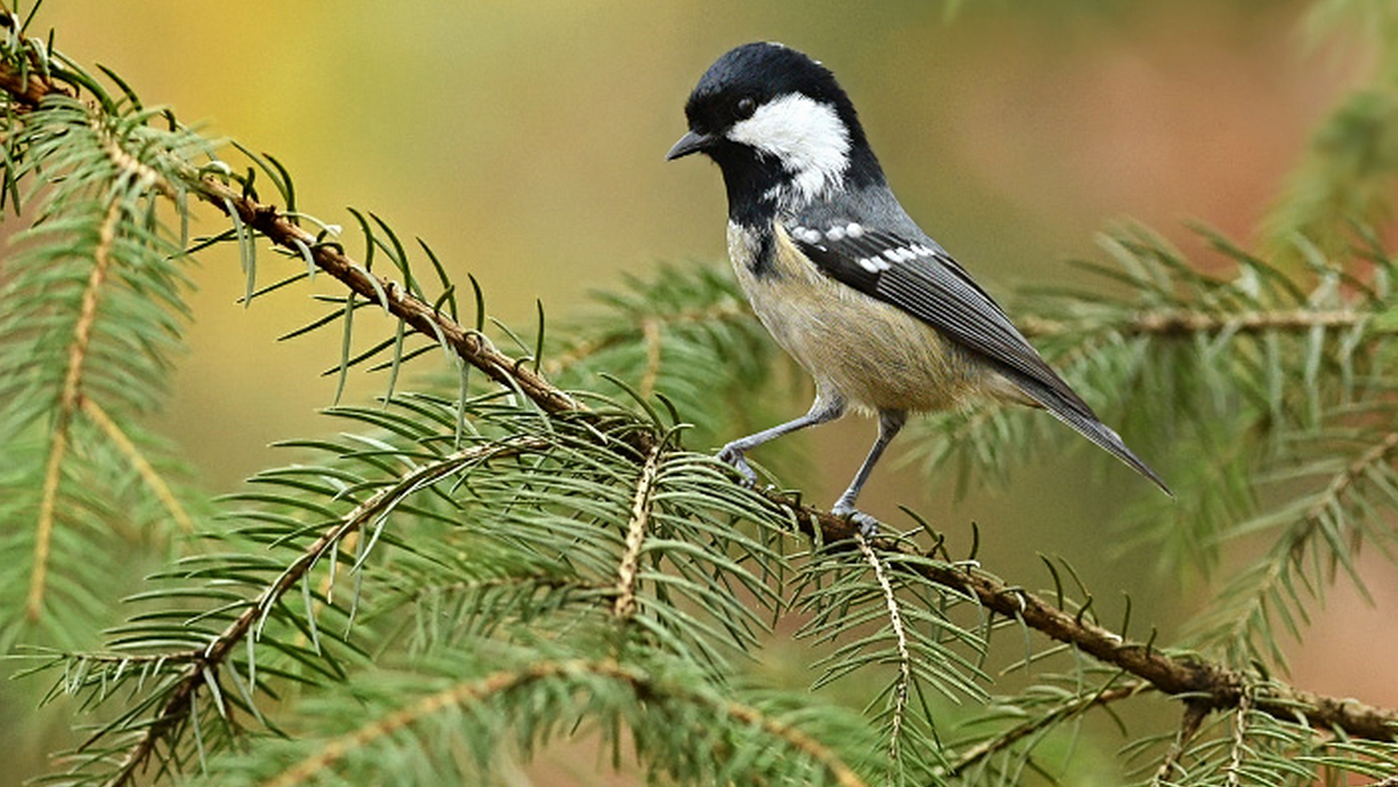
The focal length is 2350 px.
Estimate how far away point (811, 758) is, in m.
0.233
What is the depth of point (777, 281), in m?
0.379
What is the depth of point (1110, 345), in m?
0.383
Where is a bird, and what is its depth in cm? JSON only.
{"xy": [853, 267], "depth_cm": 38.8}
